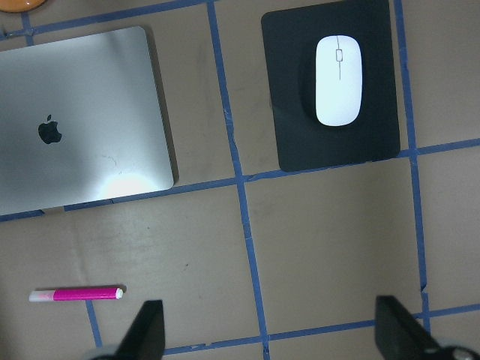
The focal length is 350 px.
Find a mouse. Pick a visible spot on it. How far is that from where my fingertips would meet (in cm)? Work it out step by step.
Where the fingertips would meet: at (267, 305), depth: about 16.0 cm
Mouse: at (337, 79), depth: about 43.7 cm
Ahead = object depth - fingertip depth = 43.7 - 16.0 = 27.7 cm
Right of the fingertips: about 10.9 cm
Down from the fingertips: about -18.3 cm
Distance = sqrt(ahead^2 + right^2 + down^2) = sqrt(27.7^2 + 10.9^2 + (-18.3)^2) = 34.9 cm
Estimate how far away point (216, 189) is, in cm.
48.3
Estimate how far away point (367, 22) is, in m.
0.45
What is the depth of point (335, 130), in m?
0.47
